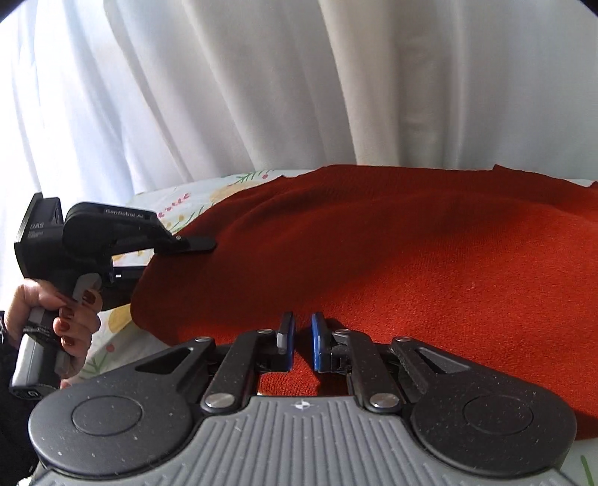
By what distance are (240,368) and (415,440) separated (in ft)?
0.156

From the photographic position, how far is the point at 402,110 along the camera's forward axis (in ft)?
1.085

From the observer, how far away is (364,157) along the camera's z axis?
37.0 centimetres

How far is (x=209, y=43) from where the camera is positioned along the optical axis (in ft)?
1.046

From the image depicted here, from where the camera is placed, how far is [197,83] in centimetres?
39.4

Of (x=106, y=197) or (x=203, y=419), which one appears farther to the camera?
(x=106, y=197)

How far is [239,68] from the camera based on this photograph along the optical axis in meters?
0.346

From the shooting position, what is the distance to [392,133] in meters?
0.350

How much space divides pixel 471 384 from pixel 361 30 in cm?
35.2

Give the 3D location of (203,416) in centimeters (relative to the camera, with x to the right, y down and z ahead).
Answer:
(-2.2, 3.5, 5.2)

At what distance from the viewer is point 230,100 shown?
1.277ft

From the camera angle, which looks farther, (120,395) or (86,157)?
(86,157)

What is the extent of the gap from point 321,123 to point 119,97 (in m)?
0.501

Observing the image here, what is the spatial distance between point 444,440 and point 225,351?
0.068m

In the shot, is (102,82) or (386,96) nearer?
(386,96)

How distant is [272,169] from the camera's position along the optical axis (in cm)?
46.5

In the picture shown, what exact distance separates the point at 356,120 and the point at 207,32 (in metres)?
0.270

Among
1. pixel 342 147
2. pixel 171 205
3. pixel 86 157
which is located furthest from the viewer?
pixel 86 157

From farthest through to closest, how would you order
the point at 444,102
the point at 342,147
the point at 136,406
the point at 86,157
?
the point at 86,157 → the point at 342,147 → the point at 444,102 → the point at 136,406

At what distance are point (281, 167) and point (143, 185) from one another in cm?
43.1

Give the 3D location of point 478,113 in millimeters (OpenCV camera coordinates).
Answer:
(233, -192, 284)

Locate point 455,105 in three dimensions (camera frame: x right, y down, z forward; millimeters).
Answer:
(201, -202, 292)

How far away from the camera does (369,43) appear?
256 millimetres
